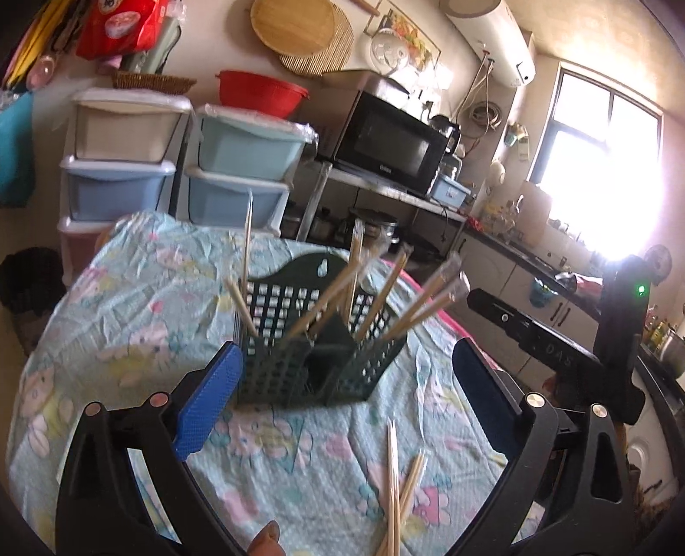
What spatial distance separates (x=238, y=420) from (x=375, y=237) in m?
0.947

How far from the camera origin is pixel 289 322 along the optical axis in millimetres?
291

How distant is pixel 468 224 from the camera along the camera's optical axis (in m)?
1.547

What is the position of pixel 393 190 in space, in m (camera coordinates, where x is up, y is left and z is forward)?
(0.332, -0.191, 0.963)

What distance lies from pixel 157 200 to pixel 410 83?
4.478ft

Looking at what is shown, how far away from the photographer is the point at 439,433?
299mm

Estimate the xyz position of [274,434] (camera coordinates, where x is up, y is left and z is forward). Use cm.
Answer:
(-16.0, 6.9, 23.3)

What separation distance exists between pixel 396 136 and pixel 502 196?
4.781ft

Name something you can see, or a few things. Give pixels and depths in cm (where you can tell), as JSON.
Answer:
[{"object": "blue patterned tablecloth", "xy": [127, 310], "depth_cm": 27.7}, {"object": "dark green slotted utensil basket", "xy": [318, 345]}]

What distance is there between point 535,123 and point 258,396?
2503 millimetres

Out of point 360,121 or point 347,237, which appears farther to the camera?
point 347,237

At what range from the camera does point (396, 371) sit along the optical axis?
15.43 inches

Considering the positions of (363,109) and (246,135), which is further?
(363,109)

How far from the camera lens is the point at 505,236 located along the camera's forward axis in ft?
5.520

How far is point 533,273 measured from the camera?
1.264 m

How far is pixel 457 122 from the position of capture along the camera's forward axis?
155.5 centimetres

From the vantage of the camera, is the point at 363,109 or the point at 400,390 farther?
the point at 363,109

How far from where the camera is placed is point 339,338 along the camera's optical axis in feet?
0.896
